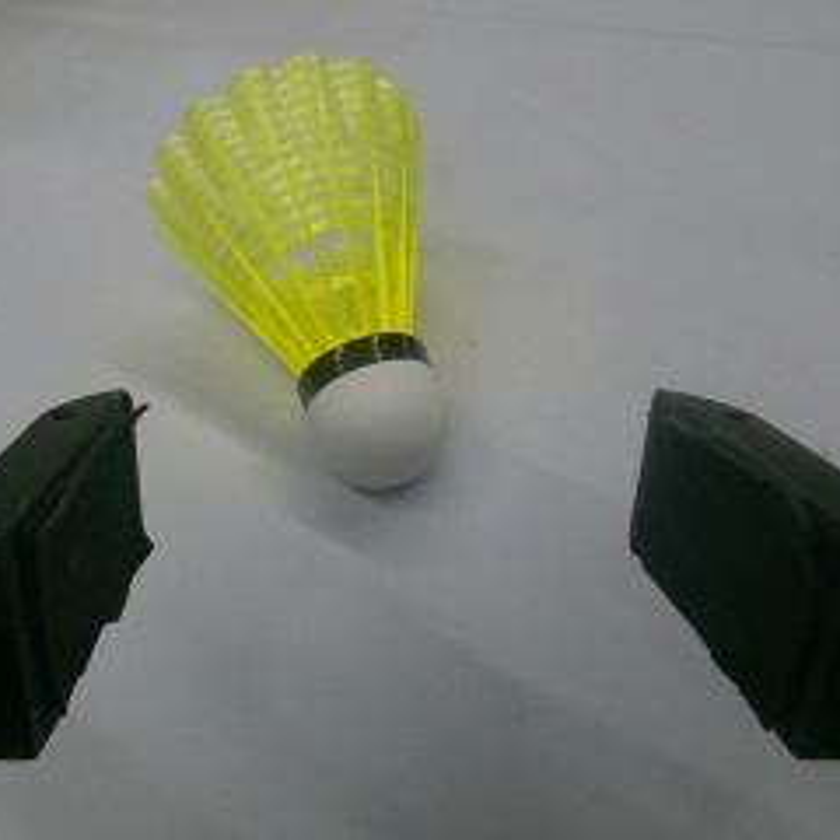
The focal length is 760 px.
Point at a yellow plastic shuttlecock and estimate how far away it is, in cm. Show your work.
Pixel: (285, 187)
Edges: (274, 67), (308, 429)
Span in the image = sqrt((308 - 274)^2 + (429 - 67)^2) = 364 px
Real span: about 7.3 cm
Depth = focal length * real span / span in the image = 760 * 7.3 / 364 = 15.2 cm
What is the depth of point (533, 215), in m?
0.205
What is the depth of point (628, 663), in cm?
12.2
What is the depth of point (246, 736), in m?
0.123
